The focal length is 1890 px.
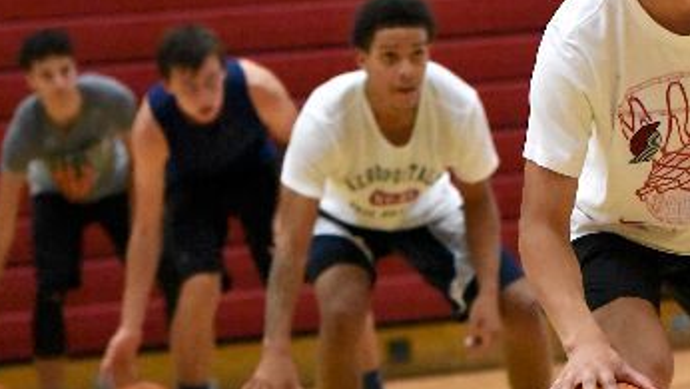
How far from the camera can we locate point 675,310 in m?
9.43

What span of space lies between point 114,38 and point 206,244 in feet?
9.72

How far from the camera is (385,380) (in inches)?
368

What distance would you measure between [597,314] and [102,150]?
14.0 ft

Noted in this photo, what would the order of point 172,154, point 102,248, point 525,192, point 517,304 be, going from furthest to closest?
point 102,248 > point 172,154 > point 517,304 > point 525,192

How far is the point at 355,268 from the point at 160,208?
1044 millimetres

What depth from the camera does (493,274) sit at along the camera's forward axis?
224 inches

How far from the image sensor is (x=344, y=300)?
5.71m

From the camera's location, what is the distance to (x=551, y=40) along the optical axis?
3.69 metres

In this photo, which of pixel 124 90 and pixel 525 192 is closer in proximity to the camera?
pixel 525 192

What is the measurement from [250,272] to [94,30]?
1.45 metres

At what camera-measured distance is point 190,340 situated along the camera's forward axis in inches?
263

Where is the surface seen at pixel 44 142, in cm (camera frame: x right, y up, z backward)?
(-124, 21, -783)

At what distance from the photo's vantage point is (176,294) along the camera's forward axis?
7.21m

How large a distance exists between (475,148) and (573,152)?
2.16 m

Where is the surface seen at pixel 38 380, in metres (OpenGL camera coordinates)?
(-1.36, -0.82, -8.43)

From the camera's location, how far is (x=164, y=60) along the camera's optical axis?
21.0 ft

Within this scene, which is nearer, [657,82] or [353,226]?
[657,82]

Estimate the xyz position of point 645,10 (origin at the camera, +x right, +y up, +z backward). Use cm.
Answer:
(59, 36, -371)

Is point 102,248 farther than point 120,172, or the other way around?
point 102,248

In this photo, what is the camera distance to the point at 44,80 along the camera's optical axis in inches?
302

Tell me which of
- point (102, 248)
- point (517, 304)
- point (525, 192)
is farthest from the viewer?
point (102, 248)

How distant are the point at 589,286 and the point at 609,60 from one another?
51 centimetres
